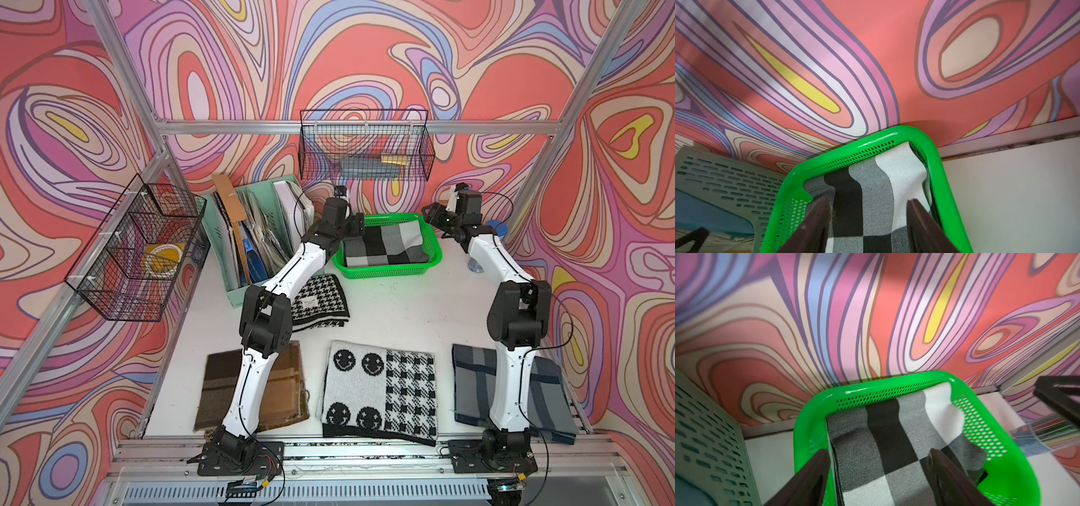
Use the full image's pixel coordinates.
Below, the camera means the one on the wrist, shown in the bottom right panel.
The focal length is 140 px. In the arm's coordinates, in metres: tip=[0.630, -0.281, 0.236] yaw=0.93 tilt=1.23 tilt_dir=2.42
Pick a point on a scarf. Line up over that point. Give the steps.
Scarf: pixel (885, 432)
Spot straight below the gripper: (850, 494)
Offset right in the picture ≈ 0.061 m
Offset up in the picture ≈ 0.098 m
Picture right, in the arm's axes = (cos(yaw), sin(yaw)) = (cos(0.93), sin(0.93)) = (0.598, 0.802)
Picture up, in the arm's axes = (-sin(yaw), cos(yaw)) = (-0.802, 0.598)
Move = offset right × picture right + offset up × picture up = 0.061 × (0.598, 0.802) + 0.098 × (-0.802, 0.598) = (-0.042, 0.108) m
New position = tip + move = (0.630, -0.281) + (-0.042, 0.108) = (0.588, -0.173) m
Length of the move = √((-0.042)² + 0.108²) = 0.116 m
Lined up before moving (within 0.02 m)? 0.116 ≥ 0.02, so no
